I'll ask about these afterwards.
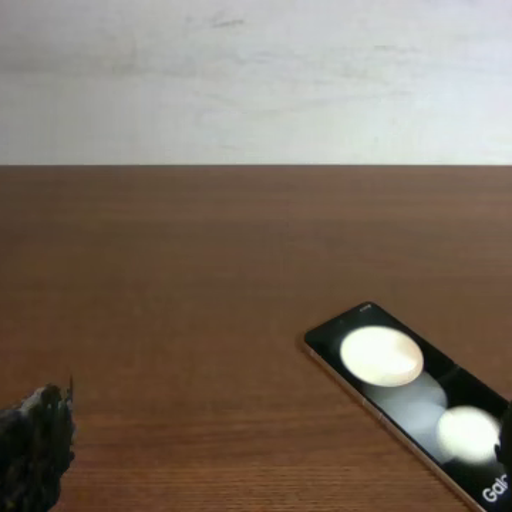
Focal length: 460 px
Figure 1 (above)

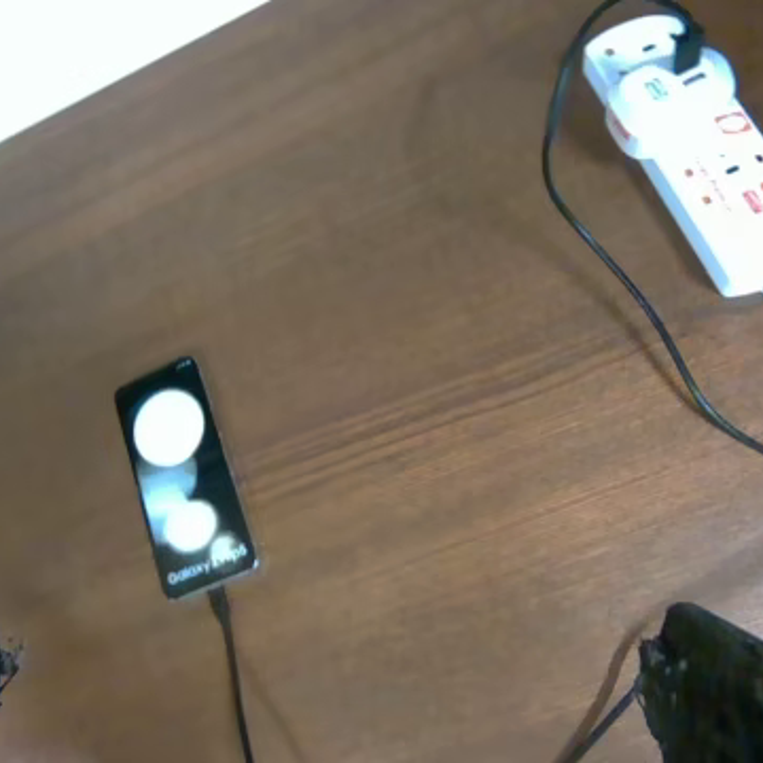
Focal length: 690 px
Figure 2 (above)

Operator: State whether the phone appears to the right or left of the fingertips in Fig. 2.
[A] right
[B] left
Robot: B
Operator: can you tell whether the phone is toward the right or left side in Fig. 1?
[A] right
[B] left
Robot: A
